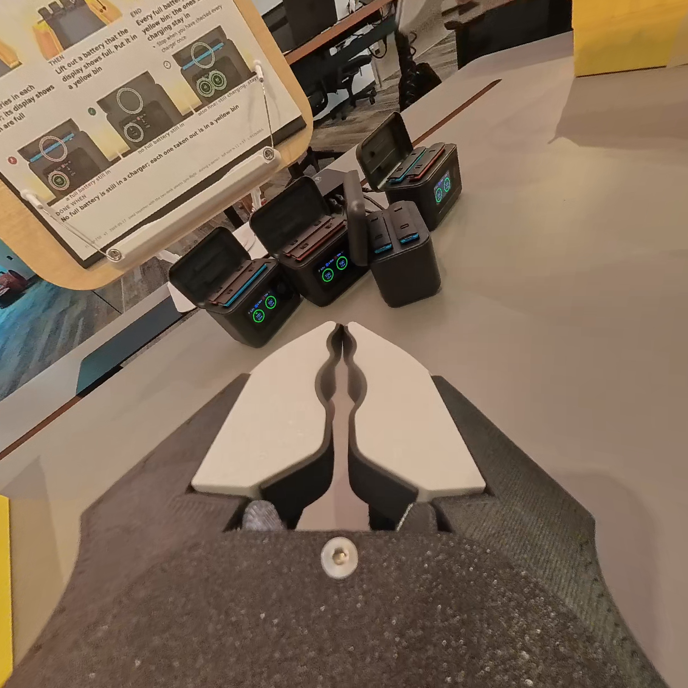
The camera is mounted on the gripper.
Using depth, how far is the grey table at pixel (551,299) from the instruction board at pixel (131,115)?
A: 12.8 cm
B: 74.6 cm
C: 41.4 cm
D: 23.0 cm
C
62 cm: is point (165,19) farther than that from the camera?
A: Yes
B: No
B
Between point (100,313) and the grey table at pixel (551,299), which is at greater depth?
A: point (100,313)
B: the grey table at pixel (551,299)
A
